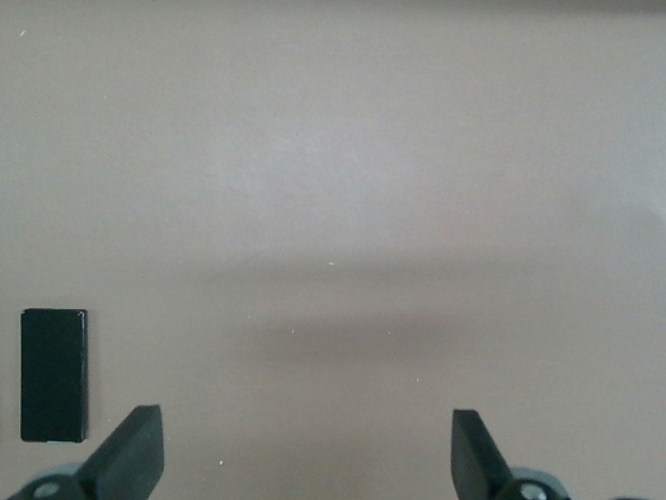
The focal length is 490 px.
- Give me the depth of the point at x=130, y=182.
A) 26.4cm
B) 57.2cm
C) 12.2cm
D) 123.9cm
- B)
- I'd like to know the distance between the point at x=19, y=183 and the point at x=263, y=477.
A) 45.1cm
B) 86.2cm
- A)
- Measure how far the point at x=94, y=163 and the point at x=130, y=182 are from each other.
A) 7.3cm
B) 11.6cm
C) 4.6cm
D) 2.9cm
- C)
- distance the point at x=543, y=448 and the point at x=586, y=499
A) 4.2cm
B) 9.1cm
- B)
- Find the distance between the point at x=127, y=12 and the camera.
A) 55.5cm
B) 27.0cm
- A)
- Give me the depth of the point at x=543, y=448.
A) 339.1cm
B) 108.5cm
C) 61.4cm
D) 191.8cm
- C)
- In this picture, how far from the camera is the point at x=586, y=499?
A) 29.2cm
B) 62.2cm
- B)
- What distance is the point at x=94, y=163 from the camera at?
A) 114.2cm
B) 56.9cm
C) 28.4cm
D) 229.2cm
- B)
